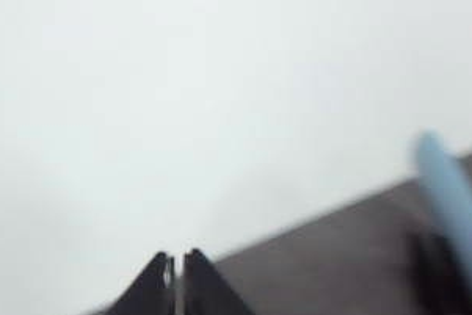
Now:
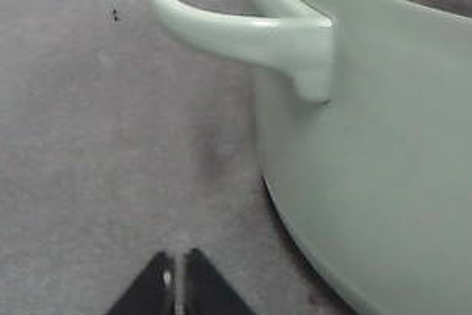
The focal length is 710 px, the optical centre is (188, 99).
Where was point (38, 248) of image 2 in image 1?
out of view
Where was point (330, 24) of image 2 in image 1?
out of view
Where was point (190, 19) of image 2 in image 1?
out of view
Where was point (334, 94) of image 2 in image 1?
out of view
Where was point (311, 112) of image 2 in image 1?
out of view
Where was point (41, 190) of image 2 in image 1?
out of view
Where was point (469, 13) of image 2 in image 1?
out of view
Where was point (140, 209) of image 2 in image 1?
out of view
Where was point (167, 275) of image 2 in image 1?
on the gripper
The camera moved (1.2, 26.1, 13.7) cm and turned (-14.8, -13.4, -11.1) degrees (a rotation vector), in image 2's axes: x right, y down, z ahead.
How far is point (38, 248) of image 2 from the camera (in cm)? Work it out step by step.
Same point in image 1: out of view, so can't triangulate
Depth by eye ≈ 30.6 cm
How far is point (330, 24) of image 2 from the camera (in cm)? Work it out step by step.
Same point in image 1: out of view, so can't triangulate
Depth by eye ≈ 17.8 cm
